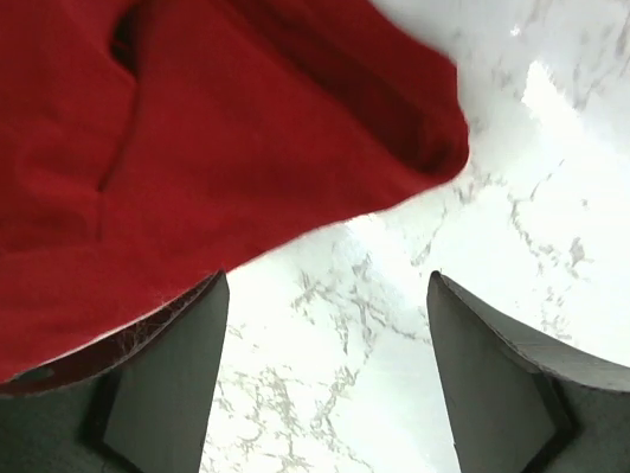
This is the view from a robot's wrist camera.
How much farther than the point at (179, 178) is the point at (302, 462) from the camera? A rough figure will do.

around 9 cm

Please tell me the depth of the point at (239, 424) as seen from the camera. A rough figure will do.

around 31 cm

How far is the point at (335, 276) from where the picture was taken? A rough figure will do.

around 23 cm

